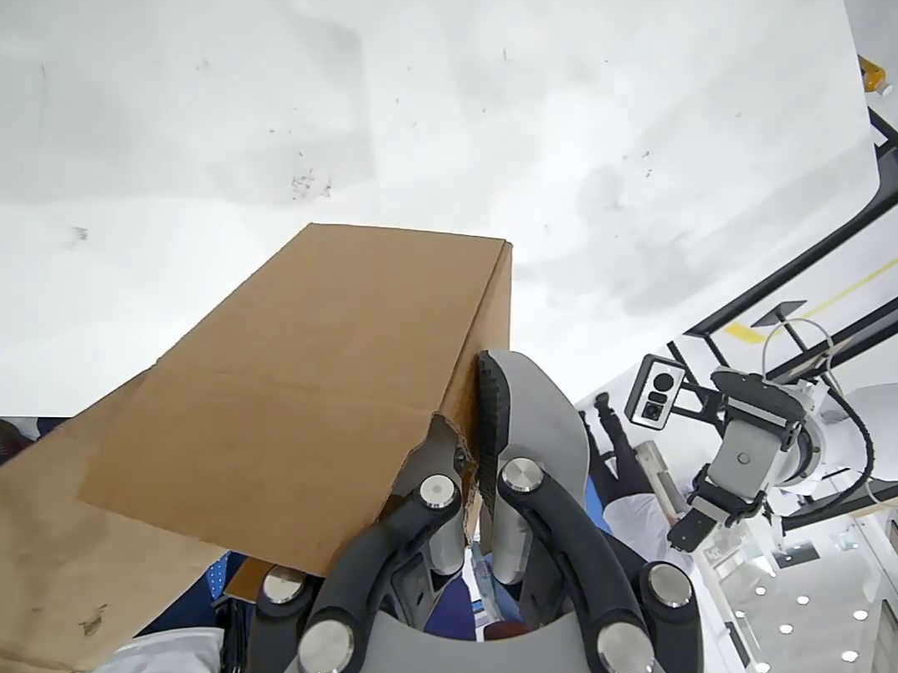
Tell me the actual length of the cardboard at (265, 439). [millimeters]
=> I'd put the cardboard at (265, 439) at 115 millimeters.
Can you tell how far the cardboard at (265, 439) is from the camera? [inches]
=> 3.6 inches or so.
